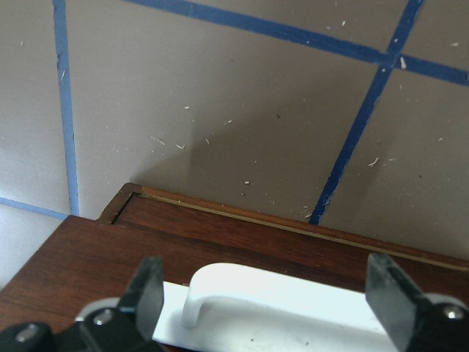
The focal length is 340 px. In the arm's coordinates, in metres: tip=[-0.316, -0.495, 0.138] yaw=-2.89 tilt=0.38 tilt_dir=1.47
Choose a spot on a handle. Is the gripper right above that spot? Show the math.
Handle: pixel (249, 290)
Spot straight below the gripper: (280, 131)
Offset right in the image: about -0.007 m
Offset up in the image: about -0.020 m
Image right, in the arm's axes = (cos(yaw), sin(yaw)) = (cos(-2.89), sin(-2.89)) = (-0.969, -0.249)
Image up, in the arm's axes = (-sin(yaw), cos(yaw)) = (0.249, -0.969)
Move = offset right * image right + offset up * image up = -0.007 * (-0.969, -0.249) + (-0.020) * (0.249, -0.969) = (0.002, 0.021) m
Target = tip + move = (-0.316, -0.495) + (0.002, 0.021) = (-0.314, -0.474) m
Length of the move = sqrt(0.002^2 + 0.021^2) = 0.021 m
Lined up (within 0.02 m)? 0.021 >= 0.02, so no
